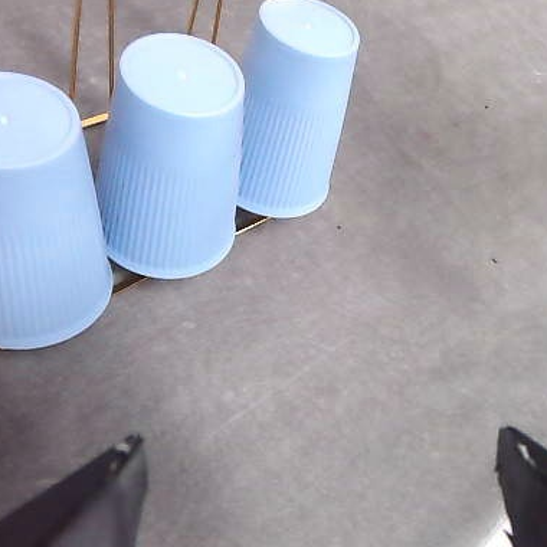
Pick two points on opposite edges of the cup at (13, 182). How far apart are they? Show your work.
True span ≈ 12.5 cm
Edge pixels: (5, 72), (27, 347)
Span in the image = √((27 − 5)² + (347 − 72)²) = 276 px
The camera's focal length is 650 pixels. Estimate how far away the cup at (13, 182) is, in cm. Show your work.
Distance from the camera = focal length × true span / span in the image = 650 × 12.5 / 276 = 29.4 cm
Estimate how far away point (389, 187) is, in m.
0.524
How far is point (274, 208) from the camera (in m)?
0.395
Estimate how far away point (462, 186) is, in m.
0.553
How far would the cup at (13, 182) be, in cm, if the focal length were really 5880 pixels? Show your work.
Distance from the camera = focal length × true span / span in the image = 5880 × 12.5 / 276 = 266.3 cm
